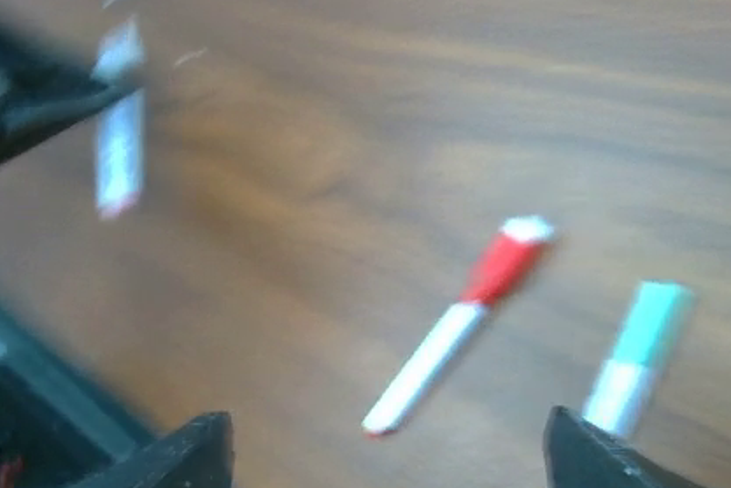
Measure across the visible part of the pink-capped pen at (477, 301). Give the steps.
Actual size ≈ 11.6 cm
Edge pixels: (381, 436), (538, 217)
Size in pixels = √((538 − 381)² + (436 − 217)²) = 269 px
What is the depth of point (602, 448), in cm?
11.6
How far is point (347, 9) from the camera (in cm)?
33.5
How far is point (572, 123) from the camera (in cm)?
27.0
